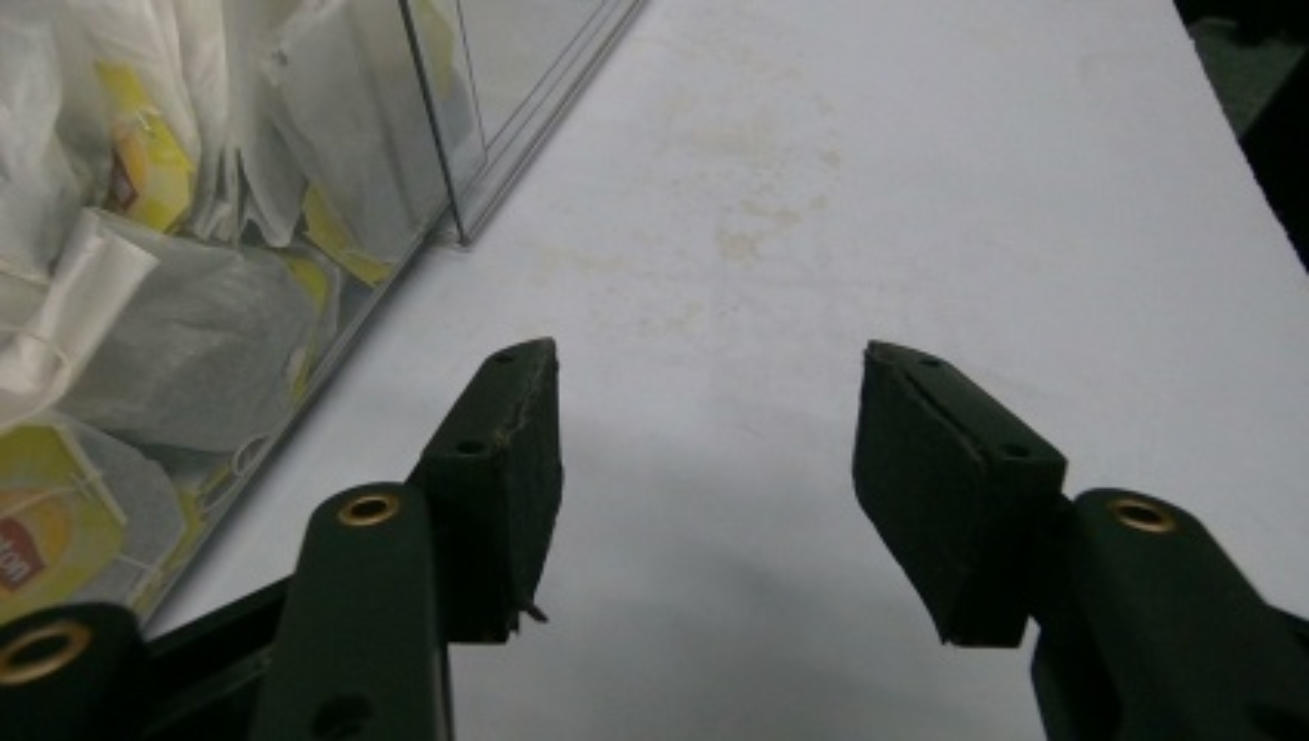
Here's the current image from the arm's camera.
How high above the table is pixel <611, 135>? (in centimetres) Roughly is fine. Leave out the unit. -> 0
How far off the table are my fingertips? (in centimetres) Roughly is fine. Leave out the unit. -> 3
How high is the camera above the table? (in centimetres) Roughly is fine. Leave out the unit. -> 12
